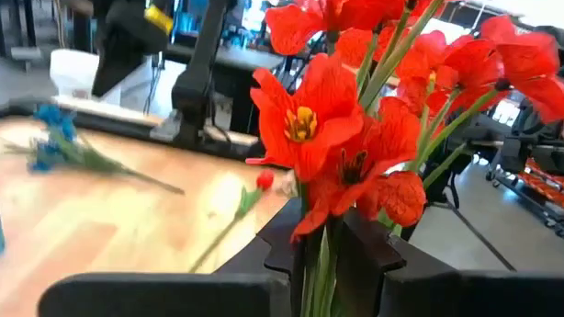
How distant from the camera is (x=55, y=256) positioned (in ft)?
1.118

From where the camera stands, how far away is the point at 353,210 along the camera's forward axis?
88 millimetres

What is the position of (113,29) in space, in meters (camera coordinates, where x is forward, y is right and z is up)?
(0.350, -0.198, 0.151)

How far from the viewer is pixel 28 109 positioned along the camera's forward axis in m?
0.633

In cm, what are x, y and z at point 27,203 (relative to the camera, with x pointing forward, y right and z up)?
(40.5, -34.8, -6.1)

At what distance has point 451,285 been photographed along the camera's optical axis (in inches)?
1.50

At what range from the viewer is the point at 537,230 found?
10.322 ft

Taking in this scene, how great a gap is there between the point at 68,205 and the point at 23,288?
0.479 ft

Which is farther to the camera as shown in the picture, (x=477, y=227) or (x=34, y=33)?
(x=34, y=33)

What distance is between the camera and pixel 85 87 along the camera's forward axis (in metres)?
2.247

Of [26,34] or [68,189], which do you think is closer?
[68,189]

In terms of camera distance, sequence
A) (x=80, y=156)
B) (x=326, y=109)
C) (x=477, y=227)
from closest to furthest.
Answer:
(x=326, y=109) → (x=80, y=156) → (x=477, y=227)

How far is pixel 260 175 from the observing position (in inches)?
24.10

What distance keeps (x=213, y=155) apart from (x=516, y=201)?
4522 millimetres

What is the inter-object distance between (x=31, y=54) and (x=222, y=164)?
13.886ft

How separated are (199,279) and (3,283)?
1.292ft

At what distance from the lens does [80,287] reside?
0.034 metres

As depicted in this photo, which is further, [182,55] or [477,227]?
[477,227]

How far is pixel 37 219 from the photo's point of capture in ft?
1.264

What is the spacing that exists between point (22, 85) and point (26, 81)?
0.169m

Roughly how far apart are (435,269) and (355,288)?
2.3 cm

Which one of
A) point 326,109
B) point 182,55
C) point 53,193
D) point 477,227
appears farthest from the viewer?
point 477,227

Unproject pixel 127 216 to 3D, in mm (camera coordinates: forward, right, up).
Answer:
(432, -225, -84)
